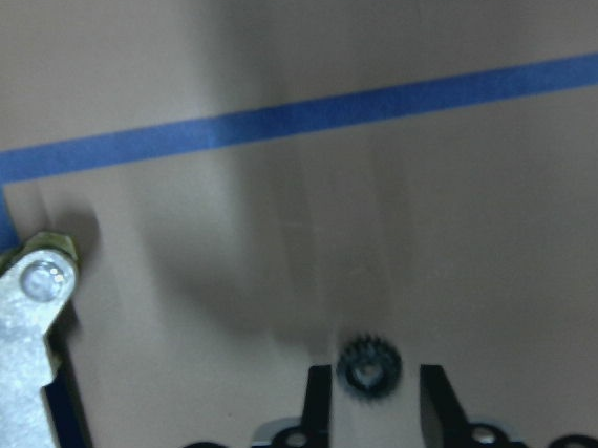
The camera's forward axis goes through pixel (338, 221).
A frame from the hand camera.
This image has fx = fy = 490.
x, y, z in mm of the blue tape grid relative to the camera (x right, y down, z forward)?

(-60, -23, 145)

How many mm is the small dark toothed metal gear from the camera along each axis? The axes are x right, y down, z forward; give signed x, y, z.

(11, 49, 169)

